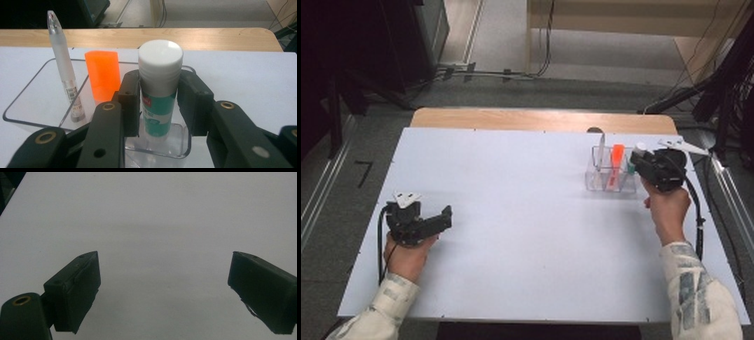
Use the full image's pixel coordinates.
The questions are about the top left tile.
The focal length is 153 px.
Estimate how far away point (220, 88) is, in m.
0.217
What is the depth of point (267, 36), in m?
0.304
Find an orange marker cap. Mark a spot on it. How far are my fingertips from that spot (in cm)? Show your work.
Where the fingertips would meet: at (160, 95), depth ≈ 11.2 cm
Orange marker cap: at (102, 75), depth ≈ 11.3 cm
Ahead = object depth - fingertip depth = 11.3 - 11.2 = 0.1 cm
Right of the fingertips ≈ -4.3 cm
Down from the fingertips ≈ -1.5 cm
Total distance = √(ahead² + right² + down²) = √(0.1² + (-4.3)² + (-1.5)²) = 4.6 cm
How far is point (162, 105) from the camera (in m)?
0.100
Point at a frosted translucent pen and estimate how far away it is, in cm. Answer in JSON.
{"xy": [63, 63], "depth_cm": 12.3}
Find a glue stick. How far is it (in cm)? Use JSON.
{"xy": [160, 84], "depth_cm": 9.1}
